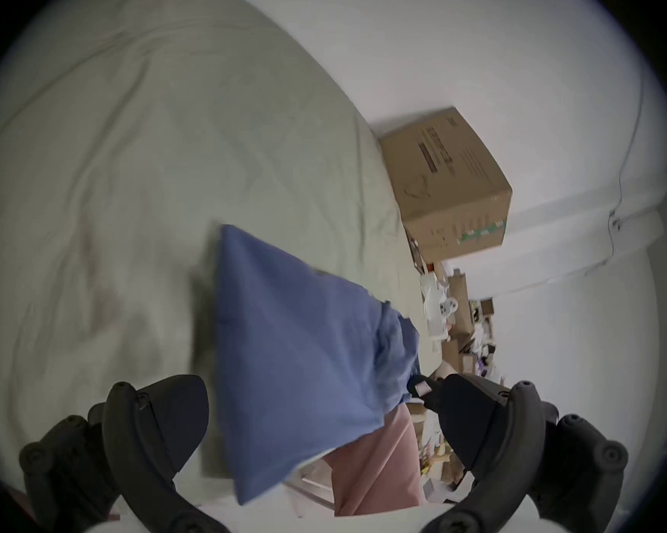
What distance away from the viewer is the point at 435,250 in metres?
1.09

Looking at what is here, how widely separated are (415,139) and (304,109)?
0.83m

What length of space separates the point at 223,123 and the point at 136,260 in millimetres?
177

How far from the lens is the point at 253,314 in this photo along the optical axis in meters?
0.15

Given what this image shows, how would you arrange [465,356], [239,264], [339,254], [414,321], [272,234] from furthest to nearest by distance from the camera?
[465,356], [414,321], [339,254], [272,234], [239,264]

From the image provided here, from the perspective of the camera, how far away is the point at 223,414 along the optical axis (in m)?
0.12

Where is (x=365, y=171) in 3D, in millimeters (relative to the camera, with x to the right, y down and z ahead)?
(95, -278, 594)

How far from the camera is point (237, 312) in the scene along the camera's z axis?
0.14 meters

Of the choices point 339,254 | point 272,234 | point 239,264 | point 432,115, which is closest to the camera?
point 239,264

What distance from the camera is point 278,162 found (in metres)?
0.26

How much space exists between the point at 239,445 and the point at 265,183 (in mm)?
248

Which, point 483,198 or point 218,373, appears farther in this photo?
point 483,198

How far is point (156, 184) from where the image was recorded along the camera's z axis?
12.0 centimetres

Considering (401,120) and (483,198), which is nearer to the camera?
(483,198)

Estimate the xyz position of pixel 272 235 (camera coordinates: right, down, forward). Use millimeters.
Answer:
(-62, -32, 216)

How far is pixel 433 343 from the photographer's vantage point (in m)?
0.86

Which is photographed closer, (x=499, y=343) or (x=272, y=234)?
(x=272, y=234)

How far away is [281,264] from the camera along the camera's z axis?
7.28 inches

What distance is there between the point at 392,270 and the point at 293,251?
360mm

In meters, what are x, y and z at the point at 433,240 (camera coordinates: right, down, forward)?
(0.490, -0.129, 0.996)

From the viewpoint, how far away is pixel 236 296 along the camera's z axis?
0.14 metres

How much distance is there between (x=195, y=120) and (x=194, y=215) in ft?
0.37

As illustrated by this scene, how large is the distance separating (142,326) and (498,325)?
3342 millimetres
